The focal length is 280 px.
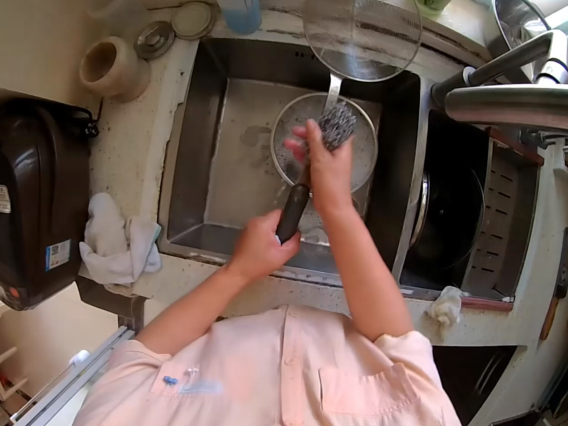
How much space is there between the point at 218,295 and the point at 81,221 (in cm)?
28.6

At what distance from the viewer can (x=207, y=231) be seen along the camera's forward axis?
683 mm

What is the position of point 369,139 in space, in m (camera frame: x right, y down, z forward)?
(0.189, -0.162, 0.579)

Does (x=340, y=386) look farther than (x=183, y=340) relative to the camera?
No

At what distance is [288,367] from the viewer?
27.0 centimetres

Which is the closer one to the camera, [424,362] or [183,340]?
[424,362]

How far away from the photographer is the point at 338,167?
32.8 centimetres

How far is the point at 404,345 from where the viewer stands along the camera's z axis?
284 millimetres

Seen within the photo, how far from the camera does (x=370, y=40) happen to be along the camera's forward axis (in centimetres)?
41.6

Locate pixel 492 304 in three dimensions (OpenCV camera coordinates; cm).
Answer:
(48.2, 19.0, 47.3)

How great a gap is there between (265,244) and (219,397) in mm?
198

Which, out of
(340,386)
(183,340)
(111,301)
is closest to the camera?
(340,386)

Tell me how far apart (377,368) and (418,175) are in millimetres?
326

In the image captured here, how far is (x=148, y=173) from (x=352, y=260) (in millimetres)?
364

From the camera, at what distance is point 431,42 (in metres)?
0.39

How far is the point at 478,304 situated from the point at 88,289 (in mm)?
984

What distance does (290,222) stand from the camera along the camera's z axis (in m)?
0.37

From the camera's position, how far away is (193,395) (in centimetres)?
21.1

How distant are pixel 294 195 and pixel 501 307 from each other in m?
0.57

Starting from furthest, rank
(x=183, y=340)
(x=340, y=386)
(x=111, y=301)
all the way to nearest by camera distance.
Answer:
(x=111, y=301), (x=183, y=340), (x=340, y=386)

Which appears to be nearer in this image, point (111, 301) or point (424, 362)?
point (424, 362)

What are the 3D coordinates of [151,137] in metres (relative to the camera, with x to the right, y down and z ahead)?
(-0.228, -0.138, 0.438)

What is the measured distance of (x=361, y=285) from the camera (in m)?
0.33
